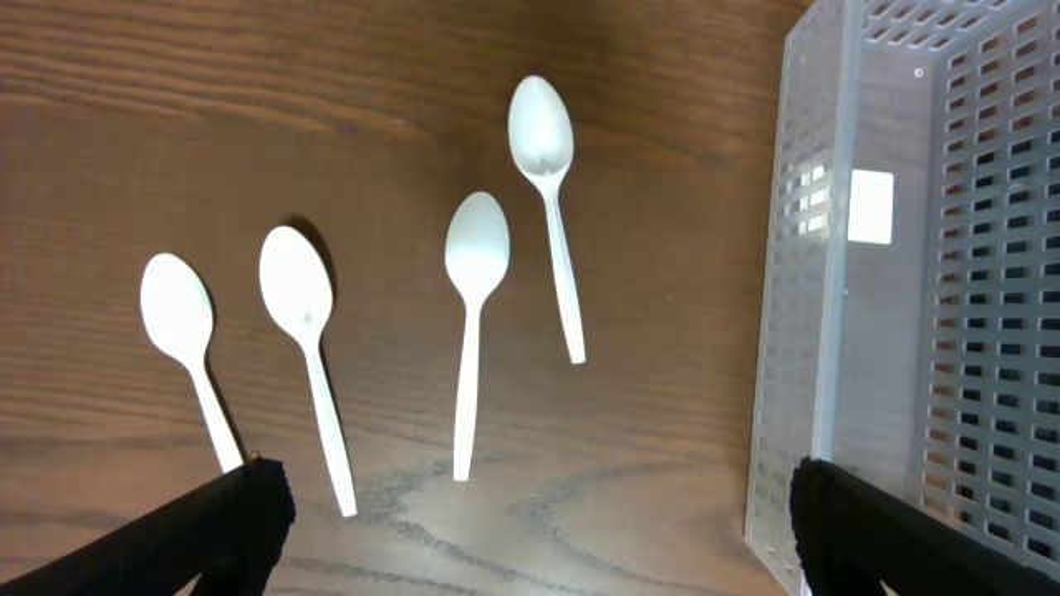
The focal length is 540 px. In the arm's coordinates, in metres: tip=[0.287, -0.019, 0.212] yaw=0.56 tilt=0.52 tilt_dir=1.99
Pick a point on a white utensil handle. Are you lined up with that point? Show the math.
White utensil handle: pixel (337, 457)
Spot straight below the gripper: (501, 379)
Error right in the picture ≈ -0.094 m
Error up in the picture ≈ -0.045 m
Picture right, in the arm's axes = (cos(yaw), sin(yaw)) = (cos(0.56), sin(0.56)) = (0.847, 0.531)
Picture up, in the arm's axes = (-sin(yaw), cos(yaw)) = (-0.531, 0.847)
Move = error right * picture right + error up * picture up = -0.094 * (0.847, 0.531) + (-0.045) * (-0.531, 0.847) = (-0.056, -0.088) m
Target = tip + move = (0.287, -0.019) + (-0.056, -0.088) = (0.231, -0.107) m
Distance to move = sqrt((-0.056)^2 + (-0.088)^2) = 0.104 m
Lined up (within 0.02 m)? 0.104 >= 0.02, so no
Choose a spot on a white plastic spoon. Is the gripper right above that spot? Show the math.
White plastic spoon: pixel (476, 242)
Spot straight below the gripper: (501, 379)
Error right in the picture ≈ -0.016 m
Error up in the picture ≈ 0.081 m
Picture right, in the arm's axes = (cos(yaw), sin(yaw)) = (cos(0.56), sin(0.56)) = (0.847, 0.531)
Picture up, in the arm's axes = (-sin(yaw), cos(yaw)) = (-0.531, 0.847)
Move = error right * picture right + error up * picture up = -0.016 * (0.847, 0.531) + 0.081 * (-0.531, 0.847) = (-0.057, 0.060) m
Target = tip + move = (0.287, -0.019) + (-0.057, 0.060) = (0.230, 0.041) m
Distance to move = sqrt((-0.057)^2 + 0.060^2) = 0.083 m
Lined up (within 0.02 m)? 0.083 >= 0.02, so no
